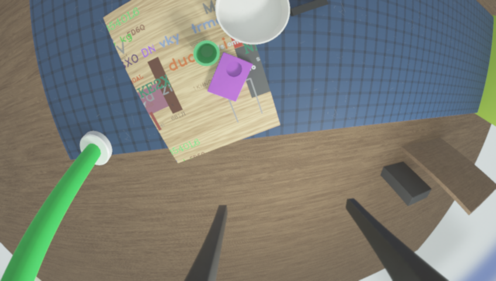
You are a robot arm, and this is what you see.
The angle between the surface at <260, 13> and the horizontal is 0°.
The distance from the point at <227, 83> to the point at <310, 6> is 24 centimetres.
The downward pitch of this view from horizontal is 59°.
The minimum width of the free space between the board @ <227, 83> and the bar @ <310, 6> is 13 centimetres.
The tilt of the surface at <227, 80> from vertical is 90°.
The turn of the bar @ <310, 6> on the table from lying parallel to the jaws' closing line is 23°.
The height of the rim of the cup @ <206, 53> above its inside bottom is 4 centimetres.
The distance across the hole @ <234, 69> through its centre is 3 centimetres.
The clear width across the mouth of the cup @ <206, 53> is 4 centimetres.
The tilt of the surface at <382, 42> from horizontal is 0°.
